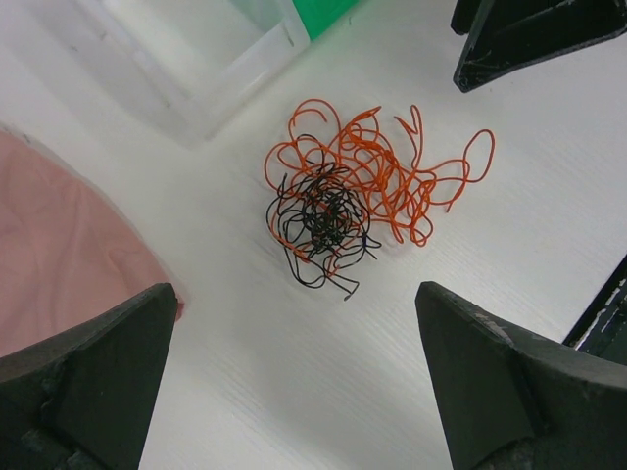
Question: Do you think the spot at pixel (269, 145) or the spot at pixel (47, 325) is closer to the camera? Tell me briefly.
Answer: The spot at pixel (47, 325) is closer to the camera.

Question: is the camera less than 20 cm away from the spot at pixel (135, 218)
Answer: Nope

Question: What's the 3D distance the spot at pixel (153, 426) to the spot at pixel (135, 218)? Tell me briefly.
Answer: It comes to 16.3 cm.

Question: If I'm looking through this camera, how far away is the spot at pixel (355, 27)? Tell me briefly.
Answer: Around 37.5 cm.

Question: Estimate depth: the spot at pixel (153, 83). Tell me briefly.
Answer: Roughly 36.1 cm.

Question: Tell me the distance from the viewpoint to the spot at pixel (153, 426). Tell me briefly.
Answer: Roughly 31.7 cm from the viewpoint.

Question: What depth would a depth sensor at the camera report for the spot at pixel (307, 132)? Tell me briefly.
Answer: The camera is 35.8 cm from the spot at pixel (307, 132).

